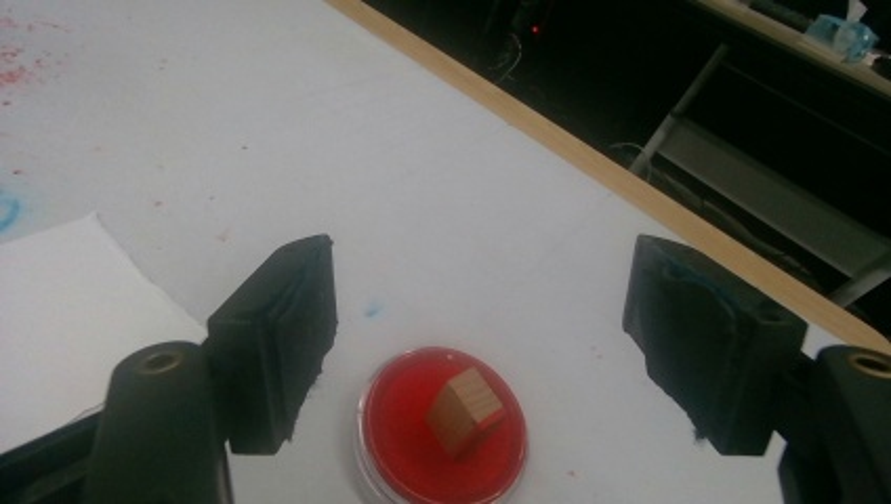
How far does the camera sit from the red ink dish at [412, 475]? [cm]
18.5

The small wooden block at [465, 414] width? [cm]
2.3

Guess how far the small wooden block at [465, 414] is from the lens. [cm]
17.6

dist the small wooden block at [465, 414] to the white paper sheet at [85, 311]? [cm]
17.9

